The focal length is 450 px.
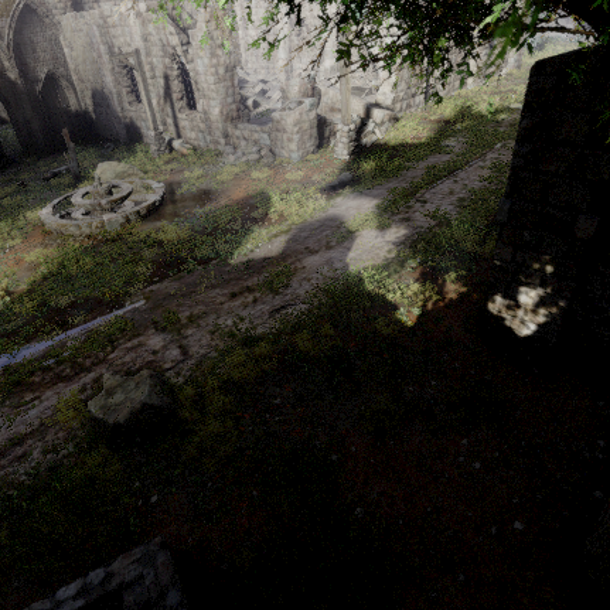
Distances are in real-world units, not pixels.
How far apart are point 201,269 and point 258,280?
174 cm

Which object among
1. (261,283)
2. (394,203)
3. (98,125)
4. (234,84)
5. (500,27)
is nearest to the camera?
(500,27)

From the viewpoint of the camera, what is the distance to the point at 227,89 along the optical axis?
64.8 ft

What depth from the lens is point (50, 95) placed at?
1099 inches

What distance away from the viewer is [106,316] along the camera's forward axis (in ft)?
33.4

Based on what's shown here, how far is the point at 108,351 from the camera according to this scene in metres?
9.17

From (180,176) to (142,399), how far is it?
513 inches

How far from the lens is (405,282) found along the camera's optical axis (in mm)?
10402

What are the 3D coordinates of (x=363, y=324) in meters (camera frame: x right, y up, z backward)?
(1.15, -0.38, -9.14)

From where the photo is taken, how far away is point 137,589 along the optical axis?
478 centimetres

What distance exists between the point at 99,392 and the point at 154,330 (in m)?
1.95

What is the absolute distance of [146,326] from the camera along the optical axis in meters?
9.76

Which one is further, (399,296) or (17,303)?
(17,303)

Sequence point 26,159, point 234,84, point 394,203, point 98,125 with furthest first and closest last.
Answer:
point 98,125 → point 26,159 → point 234,84 → point 394,203

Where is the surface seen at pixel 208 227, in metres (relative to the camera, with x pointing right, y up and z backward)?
(-2.95, 2.40, -13.64)

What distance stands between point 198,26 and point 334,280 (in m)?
14.5

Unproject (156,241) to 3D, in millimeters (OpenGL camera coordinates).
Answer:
(-4455, 1925, -13292)

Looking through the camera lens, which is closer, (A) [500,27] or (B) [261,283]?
(A) [500,27]

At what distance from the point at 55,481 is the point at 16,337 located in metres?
4.86

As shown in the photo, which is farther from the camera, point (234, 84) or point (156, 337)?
point (234, 84)

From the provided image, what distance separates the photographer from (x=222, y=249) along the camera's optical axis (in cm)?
1225

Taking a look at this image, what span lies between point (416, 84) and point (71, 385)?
2125 cm

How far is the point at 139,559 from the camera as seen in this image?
4.99m
